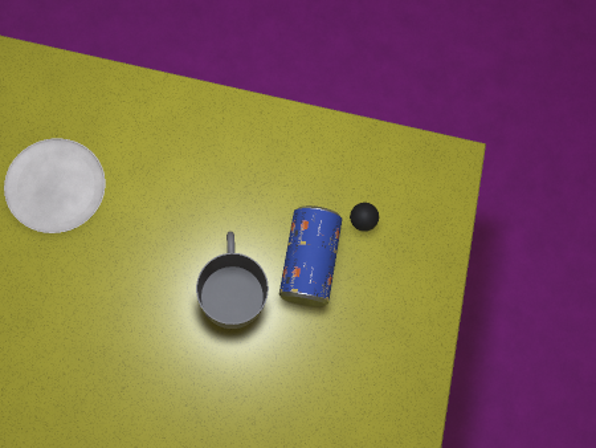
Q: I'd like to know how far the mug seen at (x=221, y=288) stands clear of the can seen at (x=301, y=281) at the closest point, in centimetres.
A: Around 1.6cm.
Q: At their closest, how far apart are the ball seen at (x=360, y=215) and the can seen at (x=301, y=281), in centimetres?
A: Around 1.6cm.
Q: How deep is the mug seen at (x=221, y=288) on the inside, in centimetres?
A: Around 6.9cm.
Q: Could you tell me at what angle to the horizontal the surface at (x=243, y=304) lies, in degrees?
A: Around 0 deg.
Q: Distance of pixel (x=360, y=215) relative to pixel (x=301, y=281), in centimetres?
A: Around 13.0cm.
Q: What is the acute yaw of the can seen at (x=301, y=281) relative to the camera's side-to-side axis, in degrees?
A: Around 80 deg.
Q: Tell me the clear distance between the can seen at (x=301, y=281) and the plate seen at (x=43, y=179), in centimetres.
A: Around 25.8cm.
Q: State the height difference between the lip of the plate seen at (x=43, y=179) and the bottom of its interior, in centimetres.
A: Around 0.7cm.
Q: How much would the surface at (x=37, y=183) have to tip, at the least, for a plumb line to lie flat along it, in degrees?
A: Around 90 deg.
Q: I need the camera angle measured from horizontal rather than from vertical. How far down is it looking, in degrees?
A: Around 75 deg.
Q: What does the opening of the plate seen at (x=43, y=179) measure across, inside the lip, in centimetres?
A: Around 13.1cm.
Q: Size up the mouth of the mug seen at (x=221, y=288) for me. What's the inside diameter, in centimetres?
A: Around 8.7cm.
